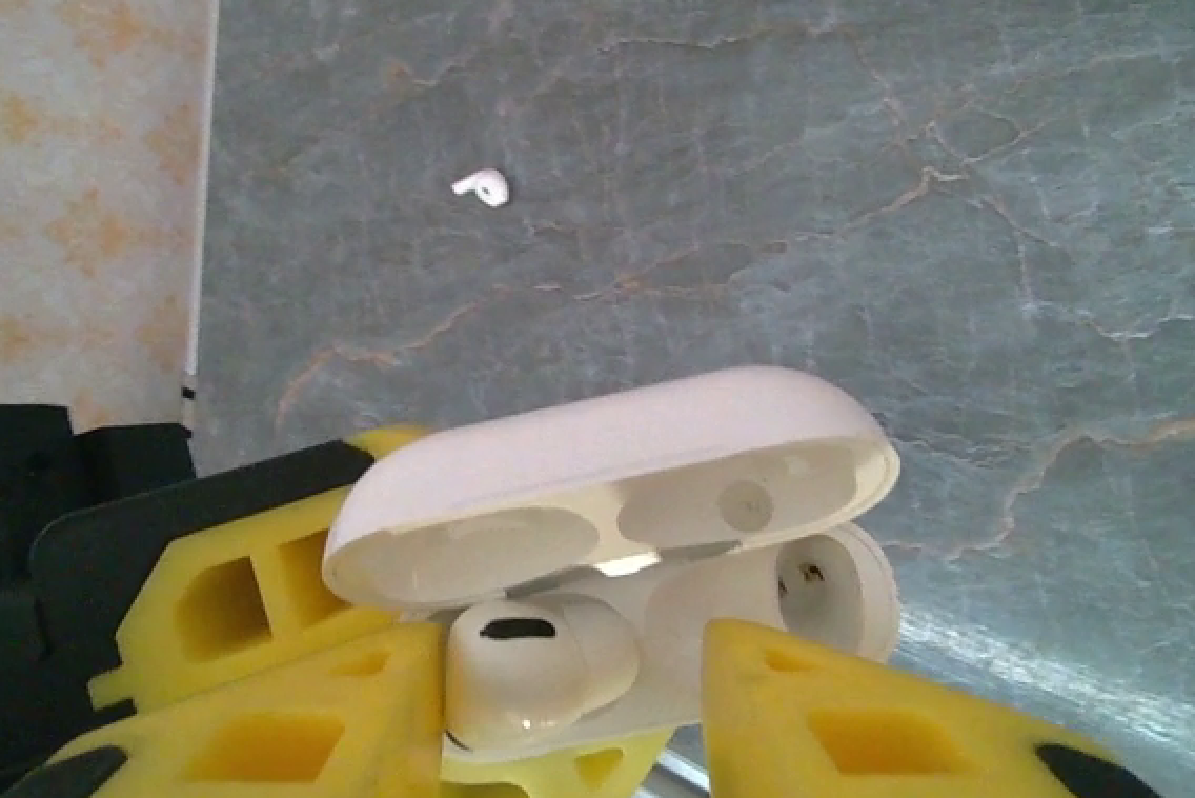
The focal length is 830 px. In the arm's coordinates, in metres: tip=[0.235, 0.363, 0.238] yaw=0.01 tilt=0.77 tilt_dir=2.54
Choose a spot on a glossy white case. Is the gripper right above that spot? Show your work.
Glossy white case: at (606, 468)
Going straight down, the gripper lands at: (575, 656)
Gap right in the image: about 0.011 m
Gap up in the image: about 0.024 m
Image right, in the arm's axes = (cos(yaw), sin(yaw)) = (cos(0.01), sin(0.01)) = (1.000, 0.010)
Image up, in the arm's axes = (-sin(yaw), cos(yaw)) = (-0.010, 1.000)
Move = gap right * image right + gap up * image up = 0.011 * (1.000, 0.010) + 0.024 * (-0.010, 1.000) = (0.011, 0.024) m
Target = tip + move = (0.235, 0.363) + (0.011, 0.024) = (0.246, 0.387) m
Length of the move = sqrt(0.011^2 + 0.024^2) = 0.026 m
Lined up (within 0.02 m)? 0.026 >= 0.02, so no
